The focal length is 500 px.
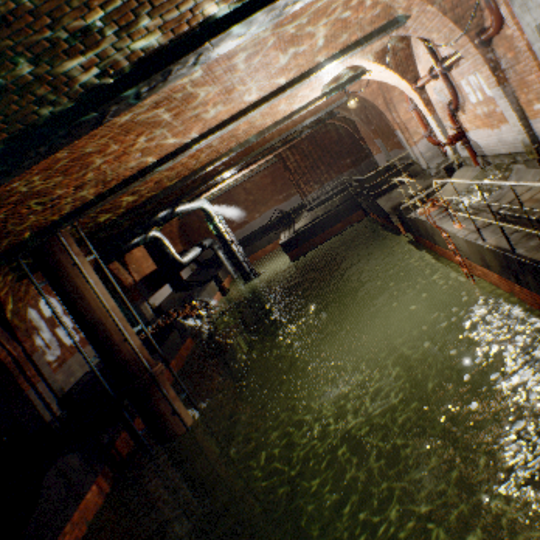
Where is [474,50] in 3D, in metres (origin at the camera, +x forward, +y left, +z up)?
(8.93, -3.99, 4.29)

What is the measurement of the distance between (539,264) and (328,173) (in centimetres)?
2303

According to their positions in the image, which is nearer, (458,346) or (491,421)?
(491,421)

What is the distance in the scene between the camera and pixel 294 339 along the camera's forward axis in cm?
2872

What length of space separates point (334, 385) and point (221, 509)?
326 inches

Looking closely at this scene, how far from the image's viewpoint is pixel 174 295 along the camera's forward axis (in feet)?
97.0

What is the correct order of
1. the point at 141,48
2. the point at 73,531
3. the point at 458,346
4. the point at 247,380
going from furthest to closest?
the point at 247,380, the point at 458,346, the point at 73,531, the point at 141,48

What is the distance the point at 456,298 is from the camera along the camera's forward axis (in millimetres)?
15081

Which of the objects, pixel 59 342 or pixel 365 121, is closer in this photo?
pixel 59 342

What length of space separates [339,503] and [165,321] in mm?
13591

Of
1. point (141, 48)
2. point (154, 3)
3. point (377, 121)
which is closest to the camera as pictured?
point (154, 3)

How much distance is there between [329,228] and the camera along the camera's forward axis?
89.7ft

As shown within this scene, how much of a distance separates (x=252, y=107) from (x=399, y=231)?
10963mm

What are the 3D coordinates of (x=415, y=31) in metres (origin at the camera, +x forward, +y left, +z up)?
(9.69, -3.05, 5.00)

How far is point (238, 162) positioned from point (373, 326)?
400 inches

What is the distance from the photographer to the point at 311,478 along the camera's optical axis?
51.8 feet

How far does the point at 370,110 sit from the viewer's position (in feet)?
73.3

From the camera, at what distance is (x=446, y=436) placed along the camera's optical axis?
13347 millimetres

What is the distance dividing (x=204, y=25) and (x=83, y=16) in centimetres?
116

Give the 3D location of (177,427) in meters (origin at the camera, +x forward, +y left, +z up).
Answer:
(13.05, 2.18, -3.80)

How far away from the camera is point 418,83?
530 inches

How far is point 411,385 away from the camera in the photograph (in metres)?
16.7

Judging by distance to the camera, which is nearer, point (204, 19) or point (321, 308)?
point (204, 19)
